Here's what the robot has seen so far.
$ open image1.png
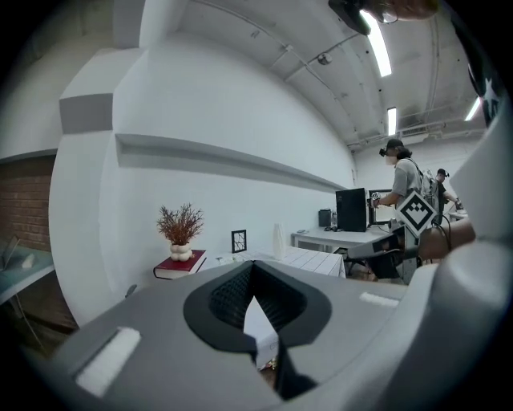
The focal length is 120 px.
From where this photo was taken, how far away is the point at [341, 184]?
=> 2.233 meters
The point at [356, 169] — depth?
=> 3.367 meters
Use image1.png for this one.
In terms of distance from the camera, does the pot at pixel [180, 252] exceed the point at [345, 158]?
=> no
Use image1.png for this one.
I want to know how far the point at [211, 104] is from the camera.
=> 0.741 meters
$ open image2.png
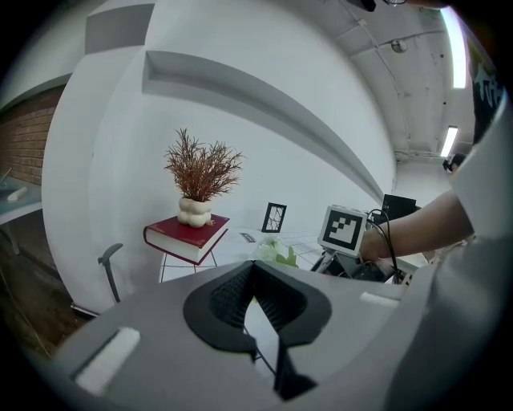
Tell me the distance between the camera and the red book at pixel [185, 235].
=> 0.276 meters
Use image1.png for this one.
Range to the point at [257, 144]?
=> 0.969 meters
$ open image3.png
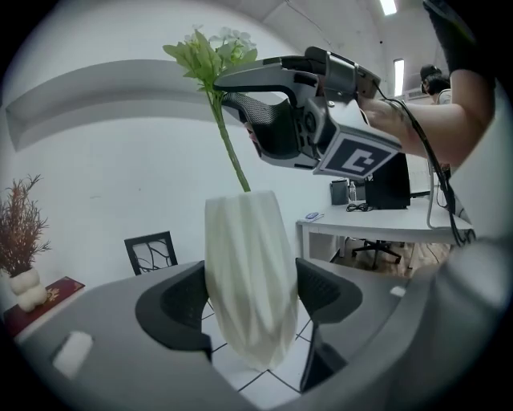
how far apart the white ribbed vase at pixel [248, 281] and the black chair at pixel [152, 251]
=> 0.301 meters
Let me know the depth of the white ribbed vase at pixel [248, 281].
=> 0.062 meters
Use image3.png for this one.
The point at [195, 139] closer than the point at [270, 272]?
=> no
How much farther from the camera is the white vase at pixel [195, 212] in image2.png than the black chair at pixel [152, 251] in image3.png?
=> 0.095 meters
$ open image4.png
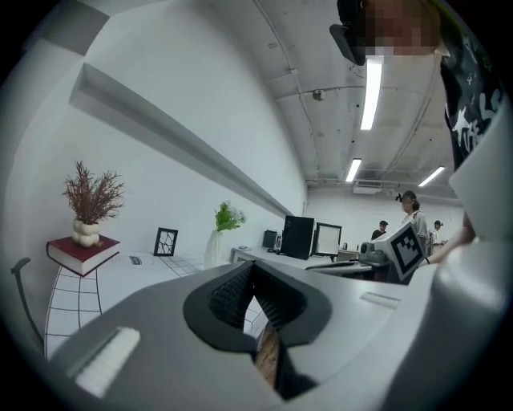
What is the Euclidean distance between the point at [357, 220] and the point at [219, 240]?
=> 4.727 meters
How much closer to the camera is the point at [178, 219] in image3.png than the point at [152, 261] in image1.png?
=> 0.198 meters
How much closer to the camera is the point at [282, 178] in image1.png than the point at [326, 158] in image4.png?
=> 1.689 meters
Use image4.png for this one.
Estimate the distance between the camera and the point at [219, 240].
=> 0.501 meters
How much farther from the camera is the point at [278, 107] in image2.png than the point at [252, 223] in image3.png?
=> 0.545 meters
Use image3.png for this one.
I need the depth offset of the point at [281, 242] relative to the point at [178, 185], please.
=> -0.327 meters
